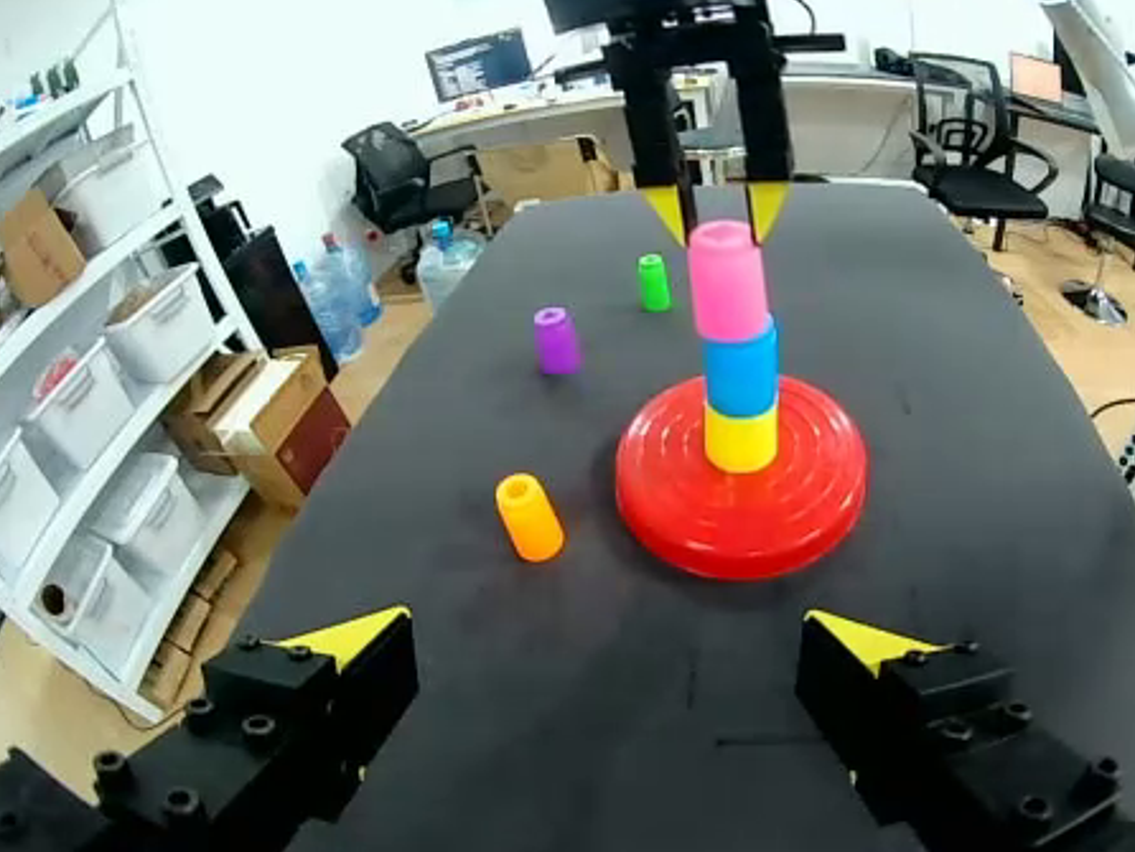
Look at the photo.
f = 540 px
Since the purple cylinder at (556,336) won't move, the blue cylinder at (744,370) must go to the left in the image to meet it.
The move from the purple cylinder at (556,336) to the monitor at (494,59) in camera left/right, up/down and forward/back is 705 millimetres to the left, 1932 millimetres up and 1874 millimetres forward.
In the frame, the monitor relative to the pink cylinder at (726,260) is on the left.
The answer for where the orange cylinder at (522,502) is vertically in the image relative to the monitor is down.
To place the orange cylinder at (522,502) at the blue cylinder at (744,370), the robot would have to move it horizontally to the right in the image.
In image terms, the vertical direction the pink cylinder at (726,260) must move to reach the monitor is up.
